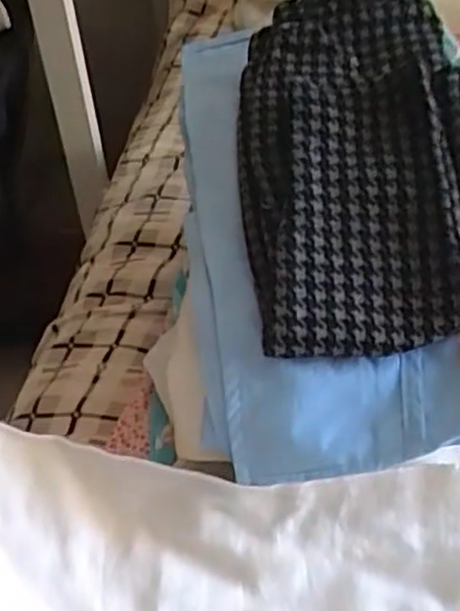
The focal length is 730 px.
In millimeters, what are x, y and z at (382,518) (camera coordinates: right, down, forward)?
(87, 121, 410)

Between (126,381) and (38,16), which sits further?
(38,16)

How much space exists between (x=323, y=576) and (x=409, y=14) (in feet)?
1.150

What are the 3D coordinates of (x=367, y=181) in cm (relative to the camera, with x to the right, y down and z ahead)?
(7.5, -6.8, 40.4)

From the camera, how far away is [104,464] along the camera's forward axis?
1.407ft

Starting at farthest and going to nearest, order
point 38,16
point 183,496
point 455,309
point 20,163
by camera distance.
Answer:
point 20,163, point 38,16, point 183,496, point 455,309

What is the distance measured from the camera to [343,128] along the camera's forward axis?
41.9 cm

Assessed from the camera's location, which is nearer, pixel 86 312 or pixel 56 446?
pixel 56 446

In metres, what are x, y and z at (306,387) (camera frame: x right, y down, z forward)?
(0.041, 0.044, 0.385)

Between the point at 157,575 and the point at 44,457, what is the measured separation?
3.87 inches

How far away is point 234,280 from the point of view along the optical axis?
0.428m

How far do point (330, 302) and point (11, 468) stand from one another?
214 millimetres

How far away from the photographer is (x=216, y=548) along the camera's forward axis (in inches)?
16.33

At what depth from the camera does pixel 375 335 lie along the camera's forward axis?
0.377 meters

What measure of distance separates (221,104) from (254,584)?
31.0cm

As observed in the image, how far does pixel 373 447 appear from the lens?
37.5 cm

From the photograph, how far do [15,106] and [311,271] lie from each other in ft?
1.823

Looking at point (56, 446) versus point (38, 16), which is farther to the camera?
point (38, 16)

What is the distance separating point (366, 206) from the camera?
400 millimetres

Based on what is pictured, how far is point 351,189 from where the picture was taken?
40.3cm

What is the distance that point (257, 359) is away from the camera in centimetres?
39.9

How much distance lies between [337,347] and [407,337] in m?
0.037

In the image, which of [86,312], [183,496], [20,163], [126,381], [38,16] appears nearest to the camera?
[183,496]
